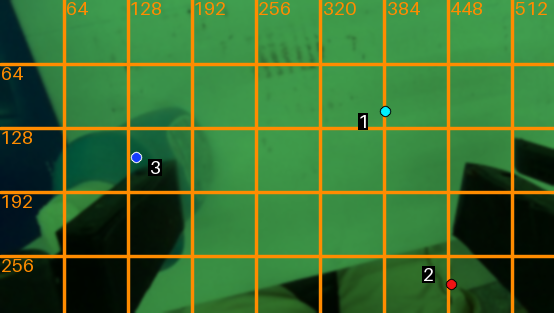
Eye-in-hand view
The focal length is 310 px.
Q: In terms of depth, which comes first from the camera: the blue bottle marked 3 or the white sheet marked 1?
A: The blue bottle.
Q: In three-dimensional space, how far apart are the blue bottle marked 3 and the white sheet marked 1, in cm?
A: 25.6 cm.
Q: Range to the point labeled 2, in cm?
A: 46.0 cm.
